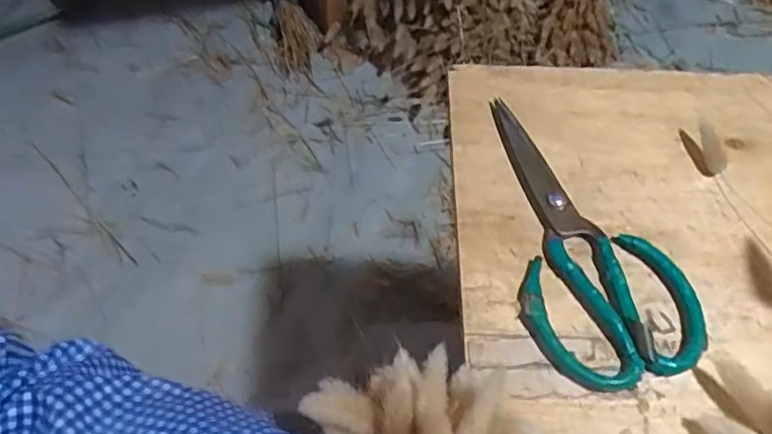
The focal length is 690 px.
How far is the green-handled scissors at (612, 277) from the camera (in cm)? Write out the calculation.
Edges: (496, 128), (706, 326)
True span across the line of sight ≈ 19.1 cm
Apparent span = √((706 - 496)² + (326 - 128)²) = 289 px
Distance = focal length × true span / apparent span = 690 × 19.1 / 289 = 45.6 cm
